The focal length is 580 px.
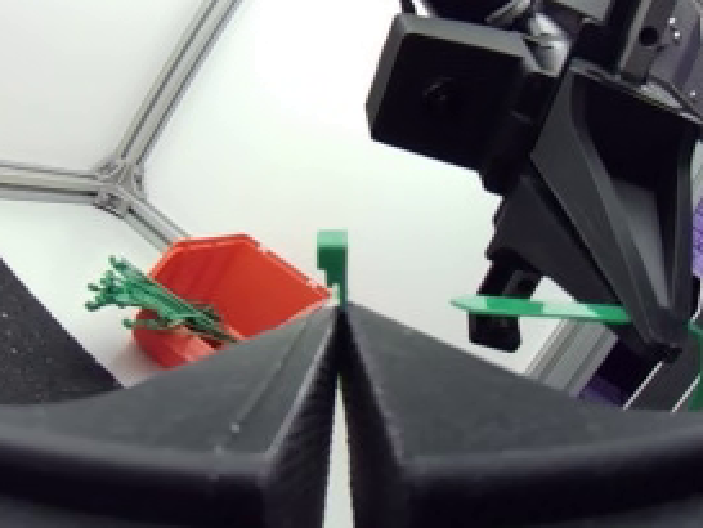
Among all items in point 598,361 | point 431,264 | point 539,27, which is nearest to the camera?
point 539,27

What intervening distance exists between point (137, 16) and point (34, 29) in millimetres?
181

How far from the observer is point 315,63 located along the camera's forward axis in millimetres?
841

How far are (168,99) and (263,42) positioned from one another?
0.179 m

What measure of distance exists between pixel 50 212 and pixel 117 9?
0.297m

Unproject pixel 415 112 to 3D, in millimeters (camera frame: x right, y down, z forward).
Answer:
(23, -53, 198)

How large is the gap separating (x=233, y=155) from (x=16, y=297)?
0.459 m

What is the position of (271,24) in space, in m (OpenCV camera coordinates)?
(-0.125, -0.372, 0.853)

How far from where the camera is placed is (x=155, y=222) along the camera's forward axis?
2.916 ft

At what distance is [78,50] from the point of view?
0.683m

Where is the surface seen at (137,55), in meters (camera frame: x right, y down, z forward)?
(-0.323, -0.306, 0.796)

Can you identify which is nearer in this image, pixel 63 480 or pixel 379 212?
pixel 63 480

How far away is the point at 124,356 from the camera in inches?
22.10

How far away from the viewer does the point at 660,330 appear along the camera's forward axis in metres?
0.116

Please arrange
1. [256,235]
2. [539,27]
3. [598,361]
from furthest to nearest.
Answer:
[256,235], [598,361], [539,27]

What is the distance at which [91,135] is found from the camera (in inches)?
32.30

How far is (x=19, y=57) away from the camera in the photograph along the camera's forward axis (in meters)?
0.604

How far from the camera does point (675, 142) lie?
0.156 meters

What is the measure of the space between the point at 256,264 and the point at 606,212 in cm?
64.6

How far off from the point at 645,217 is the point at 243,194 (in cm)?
78.2

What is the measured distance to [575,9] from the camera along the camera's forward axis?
22.4 centimetres

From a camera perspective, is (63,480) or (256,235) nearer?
(63,480)
